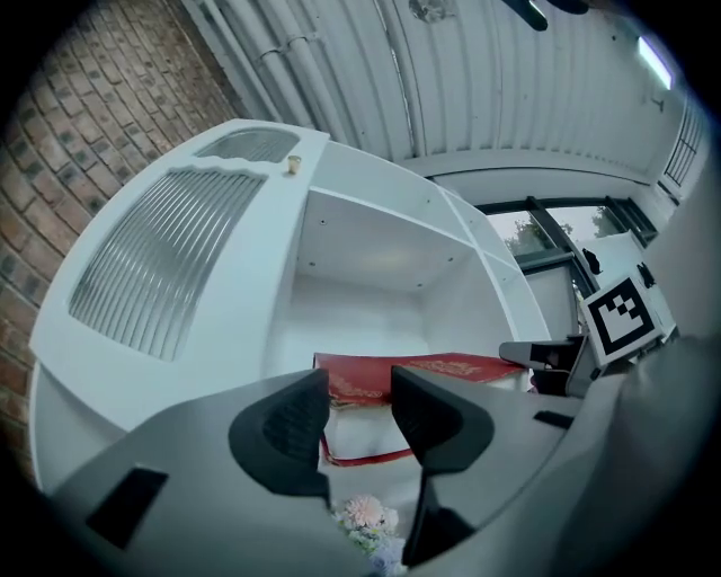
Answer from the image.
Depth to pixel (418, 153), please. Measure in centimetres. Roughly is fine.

~130 cm

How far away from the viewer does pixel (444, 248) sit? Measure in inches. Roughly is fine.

~15 in

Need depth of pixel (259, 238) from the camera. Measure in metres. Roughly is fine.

~0.15 m

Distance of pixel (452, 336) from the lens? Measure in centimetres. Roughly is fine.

~41 cm

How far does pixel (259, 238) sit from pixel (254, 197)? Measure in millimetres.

~72 mm

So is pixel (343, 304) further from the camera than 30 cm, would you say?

Yes

